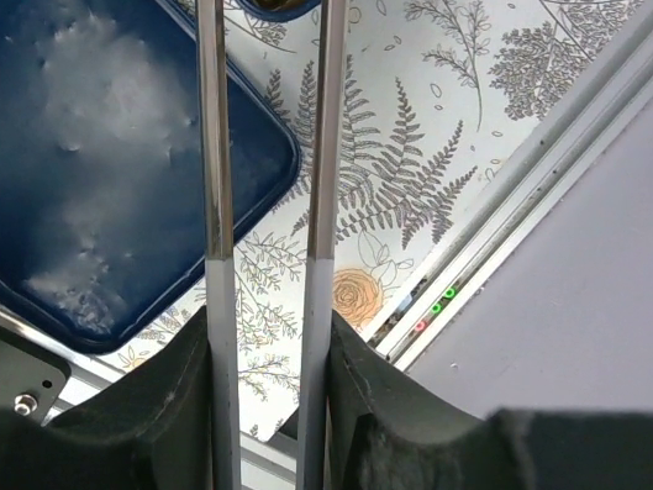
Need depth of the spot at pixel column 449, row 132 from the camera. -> 30.0 cm
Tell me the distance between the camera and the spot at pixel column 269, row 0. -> 25.8 cm
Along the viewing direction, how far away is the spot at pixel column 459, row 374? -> 33.7 cm
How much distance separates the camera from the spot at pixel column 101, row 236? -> 29.2 cm
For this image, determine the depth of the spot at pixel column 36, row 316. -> 30.2 cm
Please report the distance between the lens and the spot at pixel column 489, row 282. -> 34.1 cm
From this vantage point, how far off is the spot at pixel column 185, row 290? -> 31.0 cm
